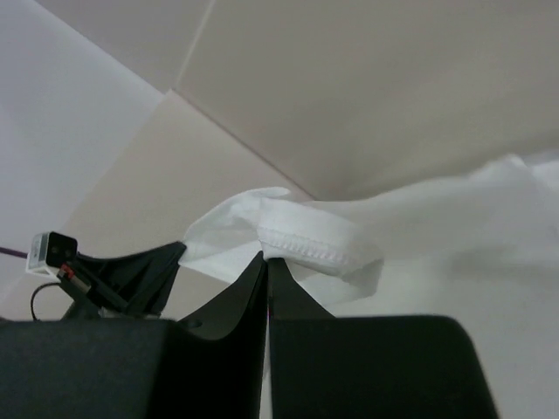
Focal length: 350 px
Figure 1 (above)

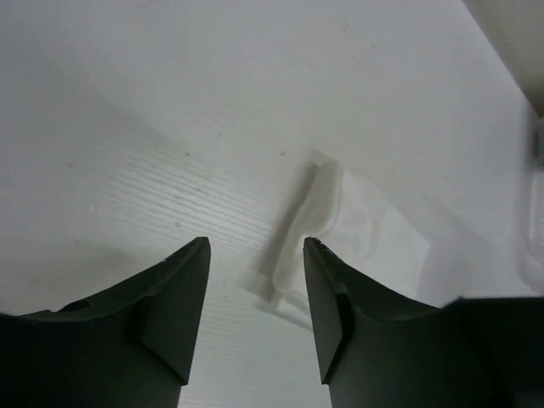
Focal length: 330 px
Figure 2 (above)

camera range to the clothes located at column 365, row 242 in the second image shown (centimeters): 31.1
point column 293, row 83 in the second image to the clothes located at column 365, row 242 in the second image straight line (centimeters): 15.7
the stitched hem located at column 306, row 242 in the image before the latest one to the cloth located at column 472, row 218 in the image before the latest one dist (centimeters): 51.0
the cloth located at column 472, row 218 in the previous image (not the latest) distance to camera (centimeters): 56.2
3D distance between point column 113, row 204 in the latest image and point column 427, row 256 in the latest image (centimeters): 33.4
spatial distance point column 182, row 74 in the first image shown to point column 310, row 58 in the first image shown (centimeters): 33.6
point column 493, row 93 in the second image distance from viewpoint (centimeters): 51.9
